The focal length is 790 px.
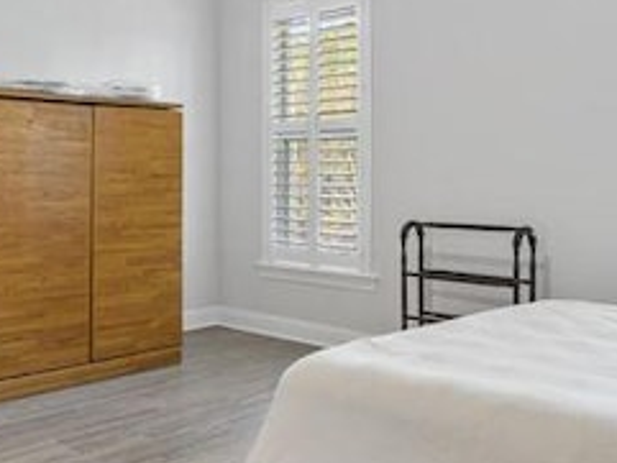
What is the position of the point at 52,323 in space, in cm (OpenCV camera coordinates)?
(-142, 50, 439)

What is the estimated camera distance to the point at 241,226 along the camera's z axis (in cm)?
599

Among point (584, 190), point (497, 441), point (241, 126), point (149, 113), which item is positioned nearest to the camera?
point (497, 441)

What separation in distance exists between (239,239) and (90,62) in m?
1.71

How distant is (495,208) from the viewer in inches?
177

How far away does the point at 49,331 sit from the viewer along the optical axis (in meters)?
4.38

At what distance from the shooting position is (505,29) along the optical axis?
173 inches

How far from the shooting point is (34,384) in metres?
4.31

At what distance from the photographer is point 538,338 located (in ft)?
8.38

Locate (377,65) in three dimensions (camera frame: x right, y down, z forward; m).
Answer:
(0.44, -1.08, 5.02)

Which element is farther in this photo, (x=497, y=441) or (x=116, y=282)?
(x=116, y=282)

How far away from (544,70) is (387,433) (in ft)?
9.32

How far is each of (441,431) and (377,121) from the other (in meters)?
3.38

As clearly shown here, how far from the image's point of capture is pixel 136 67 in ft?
18.2

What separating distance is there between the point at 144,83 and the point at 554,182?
2950 millimetres

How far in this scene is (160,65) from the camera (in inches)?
224

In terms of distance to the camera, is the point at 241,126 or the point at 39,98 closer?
the point at 39,98

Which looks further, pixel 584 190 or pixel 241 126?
pixel 241 126

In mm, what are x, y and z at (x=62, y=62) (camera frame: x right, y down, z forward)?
(-1643, -1135, 5142)

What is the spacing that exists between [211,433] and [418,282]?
1644mm

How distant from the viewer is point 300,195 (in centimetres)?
559

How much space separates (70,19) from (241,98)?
1.40 m

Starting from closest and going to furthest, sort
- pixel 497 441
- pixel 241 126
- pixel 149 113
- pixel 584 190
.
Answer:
1. pixel 497 441
2. pixel 584 190
3. pixel 149 113
4. pixel 241 126
